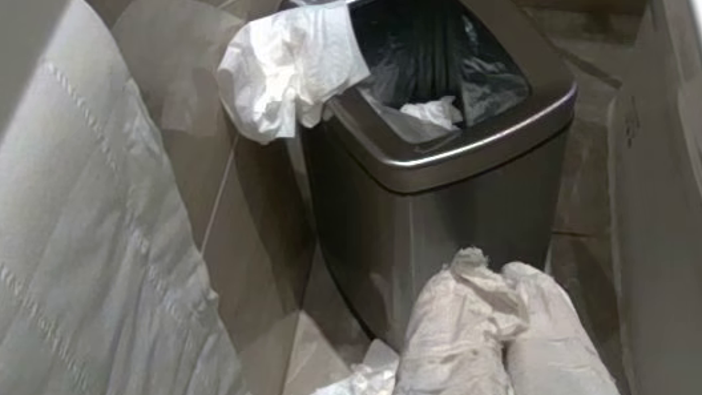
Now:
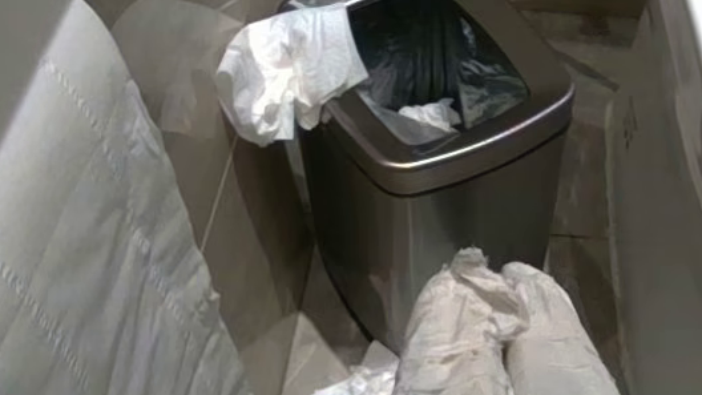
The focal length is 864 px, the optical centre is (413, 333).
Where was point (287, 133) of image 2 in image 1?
[289, 131]
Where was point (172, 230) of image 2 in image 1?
[170, 230]
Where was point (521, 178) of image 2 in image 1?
[523, 176]
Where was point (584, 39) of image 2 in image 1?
[586, 36]
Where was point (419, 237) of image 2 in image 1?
[420, 235]
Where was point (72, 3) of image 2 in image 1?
[71, 1]
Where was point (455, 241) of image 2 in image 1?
[456, 239]
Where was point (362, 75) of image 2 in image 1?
[363, 72]
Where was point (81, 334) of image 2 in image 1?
[81, 335]
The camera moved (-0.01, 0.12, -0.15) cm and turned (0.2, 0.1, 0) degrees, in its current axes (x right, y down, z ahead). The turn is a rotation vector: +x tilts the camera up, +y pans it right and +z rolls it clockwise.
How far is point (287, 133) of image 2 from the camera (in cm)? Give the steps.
Same point in image 1: (289, 131)
Lens distortion: small
Corrected for the turn = (289, 131) rotated by (-0.2, -0.1, 0) degrees = (288, 134)
Disparity in x = 288 - 287 = 1 px, too small to triangulate
Depth ~ 66.3 cm
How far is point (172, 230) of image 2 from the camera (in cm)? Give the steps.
Same point in image 1: (170, 230)
Lens distortion: small
Corrected for the turn = (170, 230) rotated by (-0.2, -0.1, 0) degrees = (168, 233)
Disparity in x = 168 - 172 = -4 px, too small to triangulate
Depth ~ 29.9 cm
